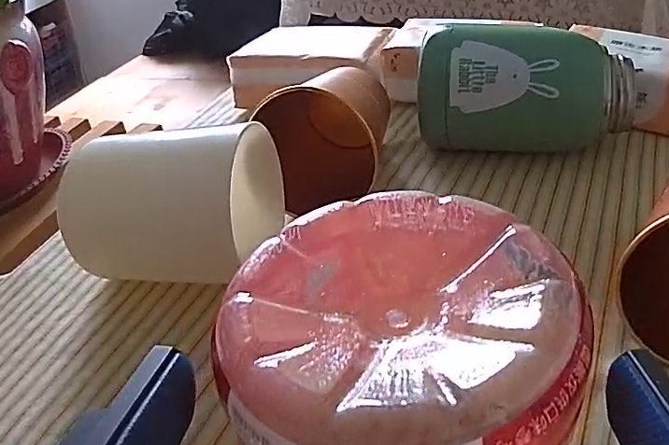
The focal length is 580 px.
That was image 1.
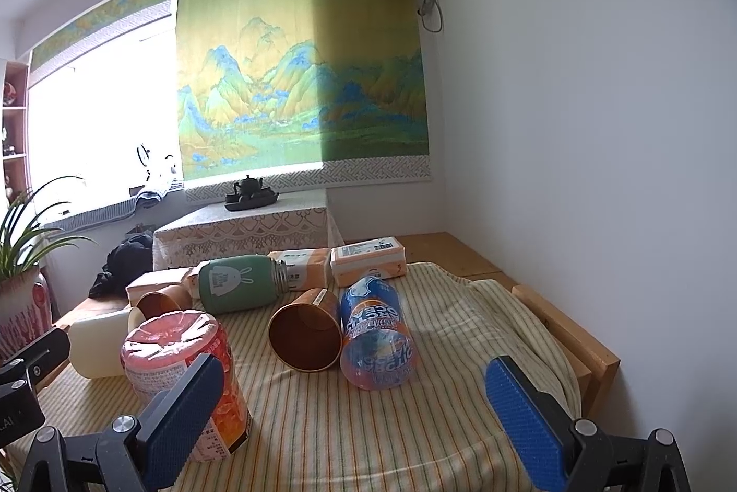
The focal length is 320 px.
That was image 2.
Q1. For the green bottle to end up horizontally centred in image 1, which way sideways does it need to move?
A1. left

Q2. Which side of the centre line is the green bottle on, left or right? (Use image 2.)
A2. left

